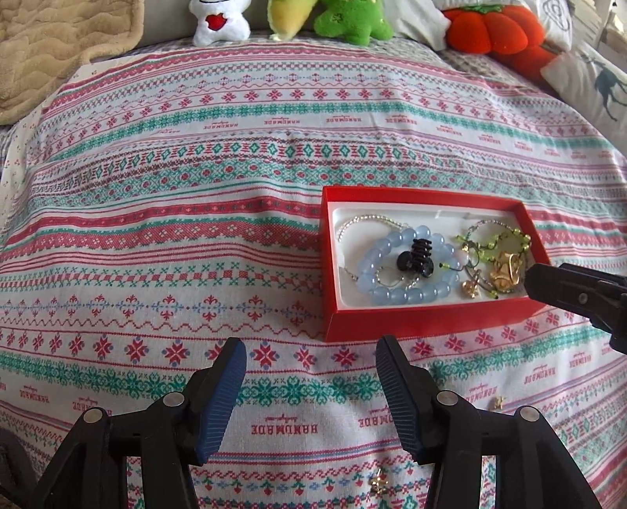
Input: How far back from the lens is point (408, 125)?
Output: Around 31.1 centimetres
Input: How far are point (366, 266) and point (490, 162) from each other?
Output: Around 27.5 centimetres
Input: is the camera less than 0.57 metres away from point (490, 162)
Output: Yes
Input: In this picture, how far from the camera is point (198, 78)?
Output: Around 31.8 centimetres
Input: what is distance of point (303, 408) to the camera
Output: Around 16.5 centimetres
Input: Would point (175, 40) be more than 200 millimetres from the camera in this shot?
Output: Yes
